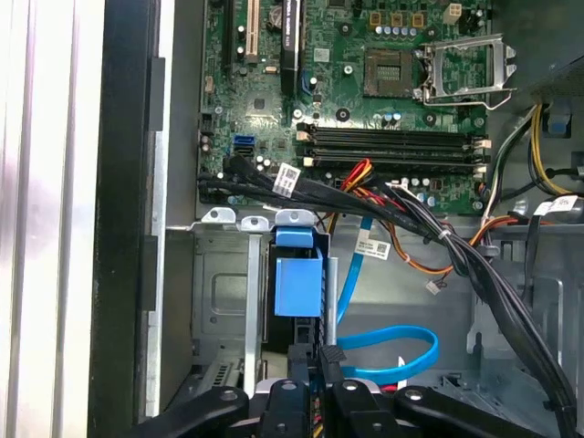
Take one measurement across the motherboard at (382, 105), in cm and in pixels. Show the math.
Real span ≈ 24.2 cm
Opposite edges: (202, 105), (484, 106)
Span in the image = sqrt((484 - 202)^2 + (106 - 105)^2) = 282 px
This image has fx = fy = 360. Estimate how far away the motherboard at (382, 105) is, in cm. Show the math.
Depth = focal length * real span / span in the image = 360 * 24.2 / 282 = 30.9 cm
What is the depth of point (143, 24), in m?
0.15
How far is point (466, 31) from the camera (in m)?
0.31
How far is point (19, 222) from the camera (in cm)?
32.1
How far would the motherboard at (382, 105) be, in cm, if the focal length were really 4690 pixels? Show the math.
Depth = focal length * real span / span in the image = 4690 * 24.2 / 282 = 402.5 cm
